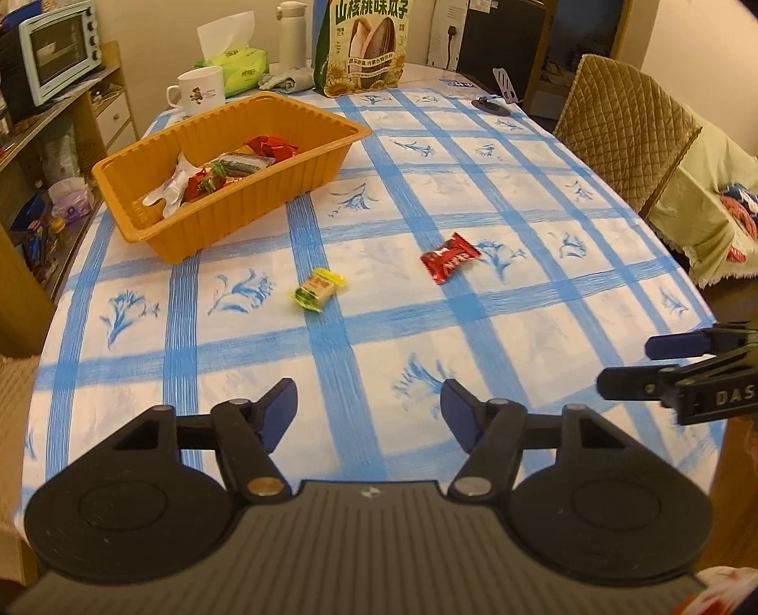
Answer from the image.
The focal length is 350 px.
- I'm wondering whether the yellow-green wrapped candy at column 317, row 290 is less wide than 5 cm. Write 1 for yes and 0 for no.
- 1
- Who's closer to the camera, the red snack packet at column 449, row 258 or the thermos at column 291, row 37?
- The red snack packet, I think.
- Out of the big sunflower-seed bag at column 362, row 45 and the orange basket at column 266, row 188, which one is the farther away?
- It would be the big sunflower-seed bag.
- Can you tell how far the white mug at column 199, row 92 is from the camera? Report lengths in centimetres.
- Looks like 48.1 cm.
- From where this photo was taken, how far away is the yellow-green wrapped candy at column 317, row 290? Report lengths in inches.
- 10.9 in from the camera.
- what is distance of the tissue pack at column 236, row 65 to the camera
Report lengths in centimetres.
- 56.4 cm or so.
